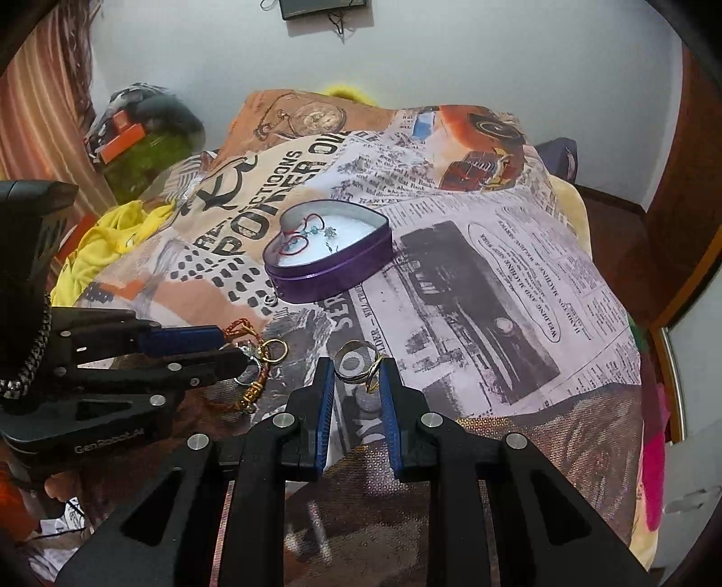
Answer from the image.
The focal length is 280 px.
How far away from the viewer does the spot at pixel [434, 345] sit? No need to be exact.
Approximately 0.16 metres.
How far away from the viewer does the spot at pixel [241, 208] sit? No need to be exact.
Approximately 0.31 metres.
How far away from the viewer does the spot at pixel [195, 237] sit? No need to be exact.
Approximately 0.26 metres.
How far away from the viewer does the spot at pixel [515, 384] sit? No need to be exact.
Approximately 0.13 metres.
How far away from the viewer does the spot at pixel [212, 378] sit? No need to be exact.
Approximately 0.13 metres.
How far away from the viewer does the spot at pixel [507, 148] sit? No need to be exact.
Approximately 0.45 metres.
